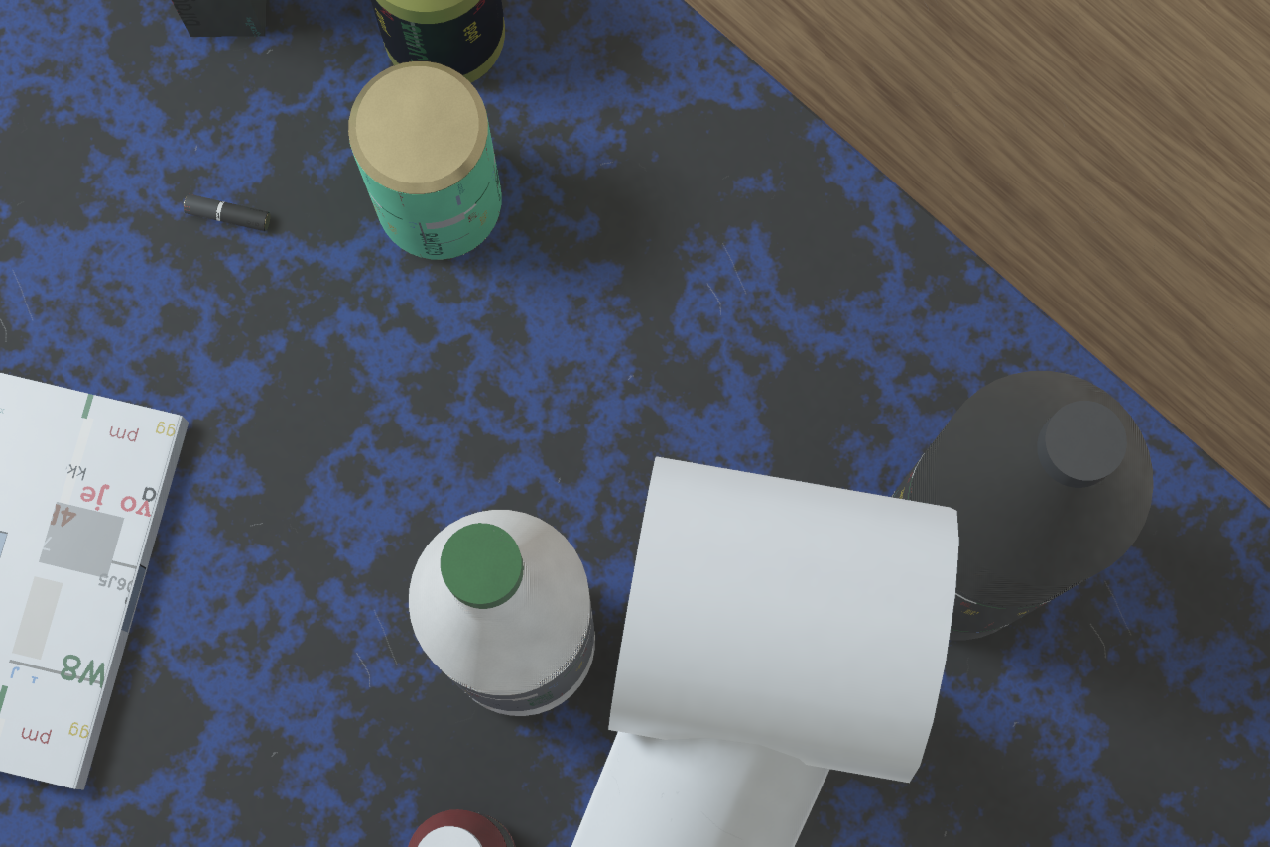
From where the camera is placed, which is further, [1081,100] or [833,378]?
[1081,100]

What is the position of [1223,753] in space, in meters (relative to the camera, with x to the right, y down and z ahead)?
(0.296, 0.166, 1.063)

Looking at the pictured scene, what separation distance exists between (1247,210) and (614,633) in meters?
1.20

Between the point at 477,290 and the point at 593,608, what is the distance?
178 millimetres

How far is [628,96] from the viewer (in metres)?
1.13

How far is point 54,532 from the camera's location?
1.06 meters

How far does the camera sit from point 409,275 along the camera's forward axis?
1.11m

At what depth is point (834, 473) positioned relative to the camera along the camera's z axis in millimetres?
1090

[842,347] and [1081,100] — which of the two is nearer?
[842,347]

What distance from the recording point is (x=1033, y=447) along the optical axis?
0.80 m

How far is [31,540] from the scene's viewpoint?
3.487ft

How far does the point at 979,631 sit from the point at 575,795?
0.710ft

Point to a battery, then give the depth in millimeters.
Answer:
(226, 212), 1104 millimeters

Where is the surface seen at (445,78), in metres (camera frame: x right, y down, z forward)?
(-0.089, -0.163, 1.002)

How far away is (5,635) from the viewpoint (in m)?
1.05

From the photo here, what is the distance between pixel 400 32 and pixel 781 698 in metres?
0.67

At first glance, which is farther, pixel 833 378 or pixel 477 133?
pixel 833 378

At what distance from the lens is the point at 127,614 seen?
3.480ft
